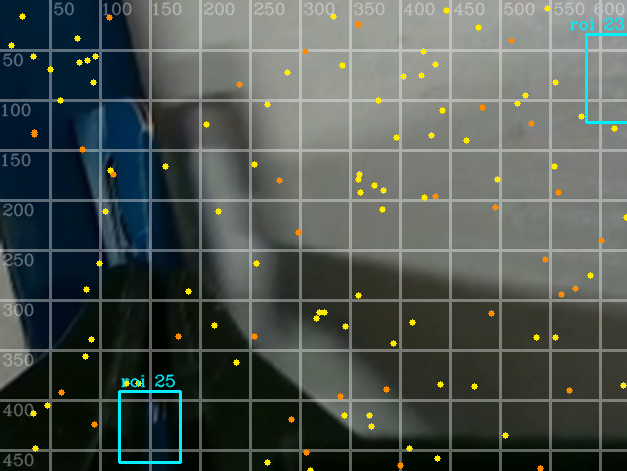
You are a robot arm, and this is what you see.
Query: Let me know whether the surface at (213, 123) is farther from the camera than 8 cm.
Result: yes
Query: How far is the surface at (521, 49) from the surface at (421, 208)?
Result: My estimate is 2.7 cm.
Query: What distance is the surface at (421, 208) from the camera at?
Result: Around 13.5 cm.
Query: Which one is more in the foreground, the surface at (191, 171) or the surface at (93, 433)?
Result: The closer one is the surface at (93, 433).
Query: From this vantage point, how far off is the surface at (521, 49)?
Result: Approximately 11.9 cm.
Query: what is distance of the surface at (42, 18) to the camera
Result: Its depth is about 15.9 cm.
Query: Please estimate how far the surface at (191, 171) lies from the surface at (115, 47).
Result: Approximately 2.6 cm.
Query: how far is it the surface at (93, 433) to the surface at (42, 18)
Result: 9.8 cm or so.
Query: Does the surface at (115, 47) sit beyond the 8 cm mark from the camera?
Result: yes
